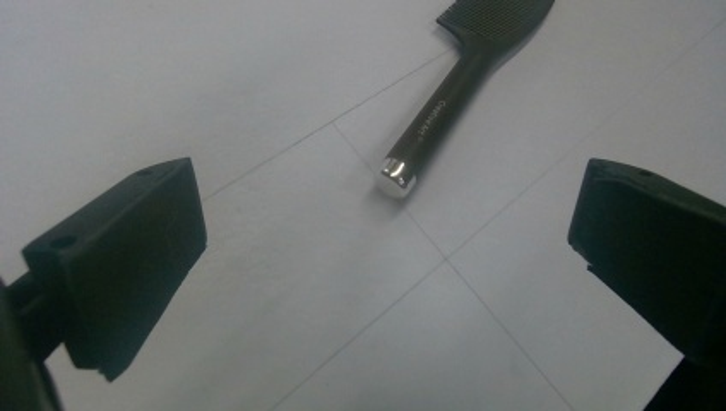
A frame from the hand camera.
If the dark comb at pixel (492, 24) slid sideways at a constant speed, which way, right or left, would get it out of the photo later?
left
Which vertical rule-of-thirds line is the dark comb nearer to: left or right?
right
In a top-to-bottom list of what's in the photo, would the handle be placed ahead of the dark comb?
no
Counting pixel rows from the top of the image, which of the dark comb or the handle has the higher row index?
the handle
